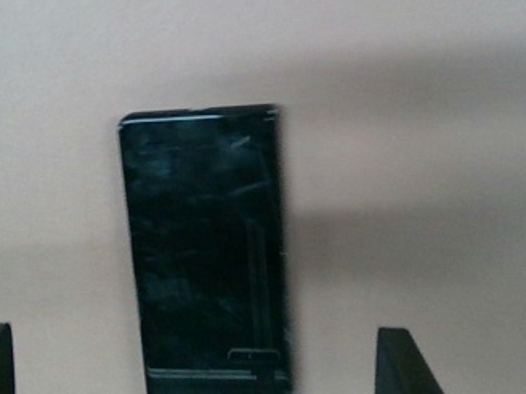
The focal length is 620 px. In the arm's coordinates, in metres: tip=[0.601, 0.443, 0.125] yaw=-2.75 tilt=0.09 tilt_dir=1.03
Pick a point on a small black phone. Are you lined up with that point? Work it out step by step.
Small black phone: at (199, 167)
Going straight down, the gripper lands at: (233, 207)
Offset right in the picture ~ -0.015 m
Offset up in the picture ~ 0.019 m
Picture right, in the arm's axes = (cos(yaw), sin(yaw)) = (cos(-2.75), sin(-2.75)) = (-0.924, -0.382)
Picture up, in the arm's axes = (-sin(yaw), cos(yaw)) = (0.382, -0.924)
Move = offset right * picture right + offset up * picture up = -0.015 * (-0.924, -0.382) + 0.019 * (0.382, -0.924) = (0.021, -0.012) m
New position = tip + move = (0.601, 0.443) + (0.021, -0.012) = (0.622, 0.431) m
Distance to move = sqrt(0.021**2 + (-0.012)**2) = 0.024 m
Lined up (within 0.02 m)? 0.024 >= 0.02, so no
